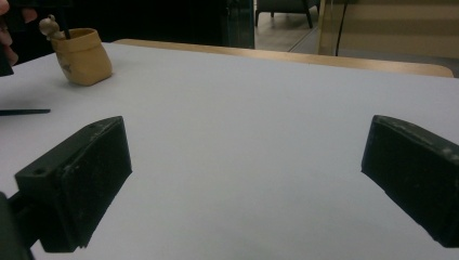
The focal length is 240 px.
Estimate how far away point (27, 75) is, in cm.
46.9
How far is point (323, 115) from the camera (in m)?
0.26
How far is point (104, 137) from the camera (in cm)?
7.3
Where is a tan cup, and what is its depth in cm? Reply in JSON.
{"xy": [84, 63], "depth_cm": 37.6}
